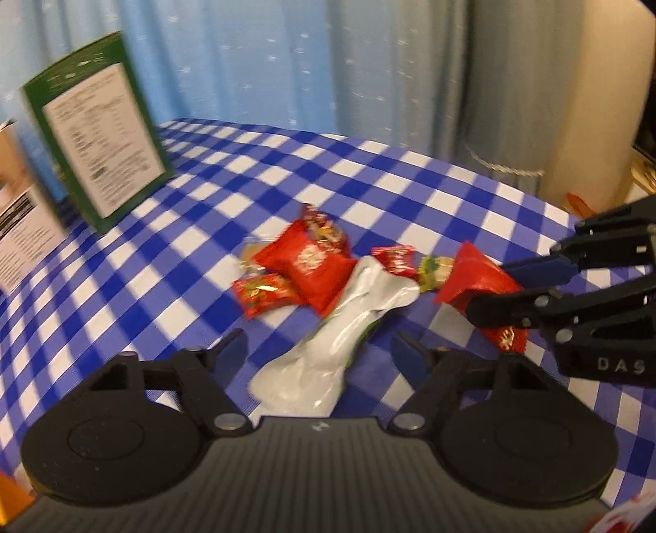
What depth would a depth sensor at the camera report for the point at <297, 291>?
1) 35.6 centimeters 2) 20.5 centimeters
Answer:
2) 20.5 centimeters
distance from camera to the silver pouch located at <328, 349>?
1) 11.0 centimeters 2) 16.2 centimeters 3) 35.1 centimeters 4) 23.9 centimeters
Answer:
2) 16.2 centimeters
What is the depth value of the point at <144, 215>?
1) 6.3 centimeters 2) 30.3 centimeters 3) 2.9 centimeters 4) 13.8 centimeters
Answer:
2) 30.3 centimeters
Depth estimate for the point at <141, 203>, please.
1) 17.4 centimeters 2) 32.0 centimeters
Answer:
2) 32.0 centimeters
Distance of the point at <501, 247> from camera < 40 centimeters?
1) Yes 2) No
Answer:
1) Yes
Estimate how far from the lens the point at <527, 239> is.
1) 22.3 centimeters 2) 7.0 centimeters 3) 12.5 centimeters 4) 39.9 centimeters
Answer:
1) 22.3 centimeters
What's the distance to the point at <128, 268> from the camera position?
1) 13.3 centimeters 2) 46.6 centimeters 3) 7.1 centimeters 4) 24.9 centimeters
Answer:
4) 24.9 centimeters
